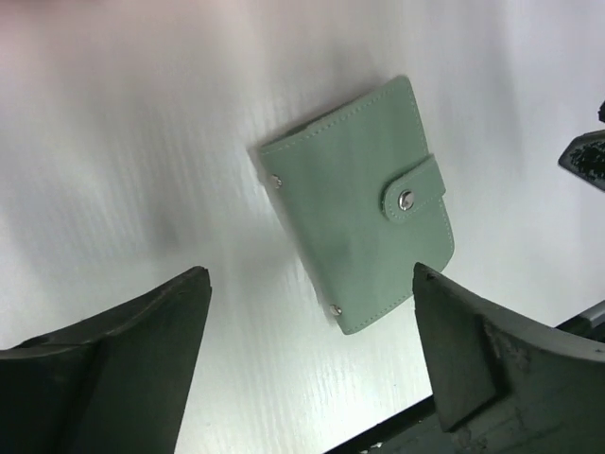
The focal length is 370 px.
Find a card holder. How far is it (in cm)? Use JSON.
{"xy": [360, 188], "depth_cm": 17.0}
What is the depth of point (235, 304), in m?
0.175
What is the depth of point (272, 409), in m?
0.193
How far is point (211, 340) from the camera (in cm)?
17.4
